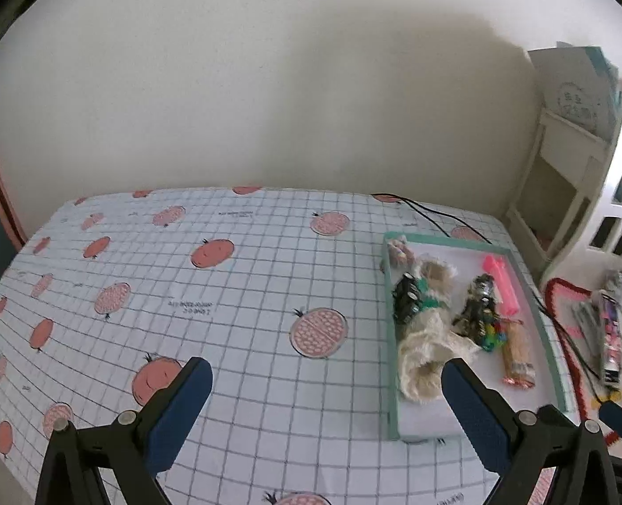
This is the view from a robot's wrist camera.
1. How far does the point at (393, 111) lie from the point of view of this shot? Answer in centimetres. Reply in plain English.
In camera coordinates, the point at (393, 111) has a depth of 48.9cm.
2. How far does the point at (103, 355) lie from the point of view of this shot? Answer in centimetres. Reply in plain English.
In camera coordinates, the point at (103, 355) has a depth of 26.8cm.
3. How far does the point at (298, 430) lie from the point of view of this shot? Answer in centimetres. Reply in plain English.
In camera coordinates, the point at (298, 430) has a depth of 22.0cm.
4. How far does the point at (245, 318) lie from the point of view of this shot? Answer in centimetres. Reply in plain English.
In camera coordinates, the point at (245, 318) has a depth of 32.2cm.
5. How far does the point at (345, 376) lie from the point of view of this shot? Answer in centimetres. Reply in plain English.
In camera coordinates, the point at (345, 376) has a depth of 26.5cm.
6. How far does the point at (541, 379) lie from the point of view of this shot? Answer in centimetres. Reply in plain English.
In camera coordinates, the point at (541, 379) has a depth of 22.8cm.
